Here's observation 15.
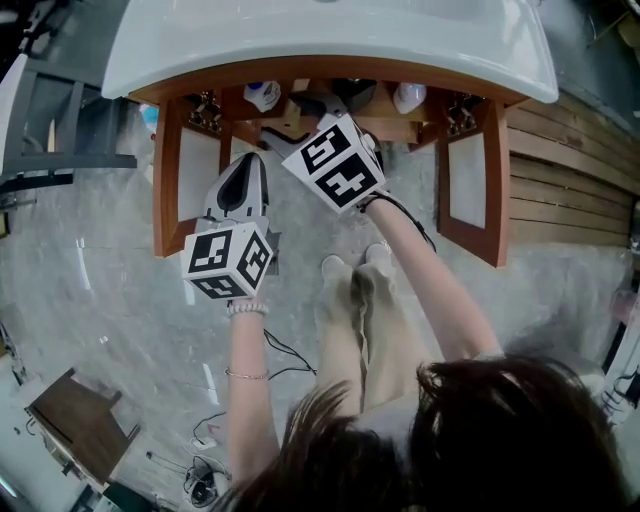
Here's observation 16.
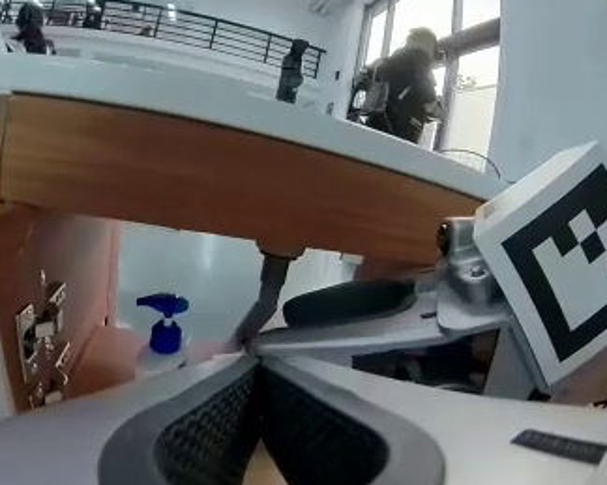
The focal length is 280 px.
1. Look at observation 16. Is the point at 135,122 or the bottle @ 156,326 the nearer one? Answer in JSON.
{"result": "point at 135,122"}
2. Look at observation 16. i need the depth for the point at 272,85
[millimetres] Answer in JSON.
{"result_mm": 5632}
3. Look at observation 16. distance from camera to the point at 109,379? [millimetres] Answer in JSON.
{"result_mm": 306}
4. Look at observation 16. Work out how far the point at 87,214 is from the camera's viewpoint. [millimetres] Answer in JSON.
{"result_mm": 146}
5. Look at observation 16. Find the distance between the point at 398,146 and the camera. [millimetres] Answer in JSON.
{"result_mm": 211}
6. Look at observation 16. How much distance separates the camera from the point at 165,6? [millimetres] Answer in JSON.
{"result_mm": 4590}
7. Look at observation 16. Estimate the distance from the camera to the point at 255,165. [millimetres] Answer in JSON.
{"result_mm": 177}
